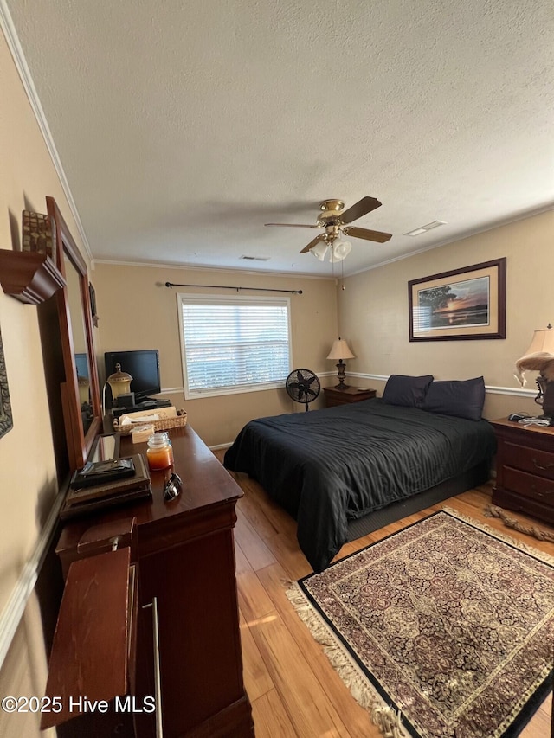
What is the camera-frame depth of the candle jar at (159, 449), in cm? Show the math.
Opposite edges: (159, 432), (159, 471)
Real size across the view ≈ 15.3 cm
Apparent size = 471 - 432 = 39 px
Focal length ≈ 300 px
Distance from the camera = focal length · real size / apparent size = 300 · 15.3 / 39 = 117.7 cm
